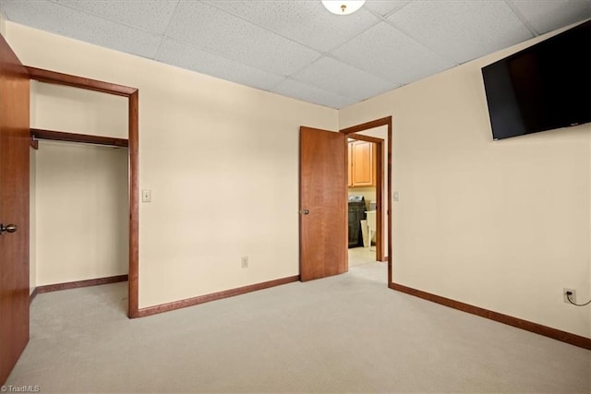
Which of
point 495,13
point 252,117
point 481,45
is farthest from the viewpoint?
point 252,117

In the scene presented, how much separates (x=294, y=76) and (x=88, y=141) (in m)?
2.32

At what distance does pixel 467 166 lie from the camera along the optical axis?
2645 mm

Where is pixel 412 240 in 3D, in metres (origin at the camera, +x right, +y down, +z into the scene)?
(1.26, 0.47, 3.10)

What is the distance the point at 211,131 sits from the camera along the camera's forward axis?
9.61ft

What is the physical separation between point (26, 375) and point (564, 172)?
3.78m

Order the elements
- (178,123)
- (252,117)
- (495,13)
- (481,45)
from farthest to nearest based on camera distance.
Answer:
(252,117) → (178,123) → (481,45) → (495,13)

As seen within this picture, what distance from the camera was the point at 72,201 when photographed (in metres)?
3.43

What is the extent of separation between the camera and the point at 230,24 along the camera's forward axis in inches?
80.5

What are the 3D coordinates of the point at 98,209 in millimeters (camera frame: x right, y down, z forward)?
(-2463, 161, 3594)

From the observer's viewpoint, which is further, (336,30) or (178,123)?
(178,123)

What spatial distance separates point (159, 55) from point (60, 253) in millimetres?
2584

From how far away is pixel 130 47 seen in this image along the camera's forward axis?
93.6 inches

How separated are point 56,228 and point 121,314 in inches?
62.6

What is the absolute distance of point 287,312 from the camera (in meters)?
2.63

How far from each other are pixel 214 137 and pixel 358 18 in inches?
67.3

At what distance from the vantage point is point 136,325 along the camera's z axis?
7.72 feet

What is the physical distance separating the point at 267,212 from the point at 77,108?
2.27 m

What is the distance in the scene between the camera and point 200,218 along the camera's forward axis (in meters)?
2.87

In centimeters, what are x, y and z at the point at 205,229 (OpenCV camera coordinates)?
(-91, 33, 290)

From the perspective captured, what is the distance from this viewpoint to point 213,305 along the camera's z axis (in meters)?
2.78

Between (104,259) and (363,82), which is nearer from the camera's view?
(363,82)
